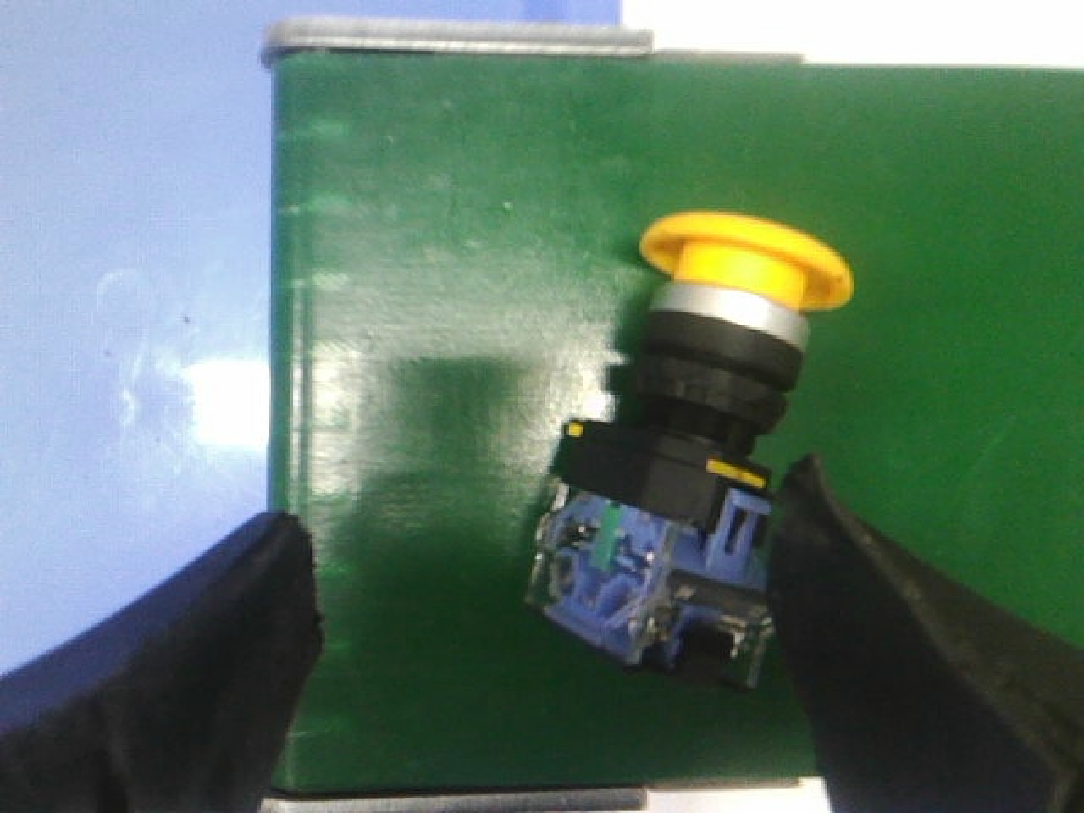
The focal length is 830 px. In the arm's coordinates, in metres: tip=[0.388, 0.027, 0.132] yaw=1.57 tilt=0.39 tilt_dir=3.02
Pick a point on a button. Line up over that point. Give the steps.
Button: at (712, 447)
Going straight down, the gripper lands at: (521, 546)
Error right in the image ≈ 0.029 m
Error up in the image ≈ 0.022 m
Image right, in the arm's axes = (cos(yaw), sin(yaw)) = (cos(1.57), sin(1.57)) = (0.001, 1.000)
Image up, in the arm's axes = (-sin(yaw), cos(yaw)) = (-1.000, 0.001)
Move = error right × image right + error up × image up = 0.029 × (0.001, 1.000) + 0.022 × (-1.000, 0.001) = (-0.022, 0.029) m
Goal = tip + move = (0.388, 0.027) + (-0.022, 0.029) = (0.366, 0.056) m
Length of the move = √((-0.022)² + 0.029²) = 0.036 m
Lined up already (within 0.02 m)? 0.036 ≥ 0.02, so no
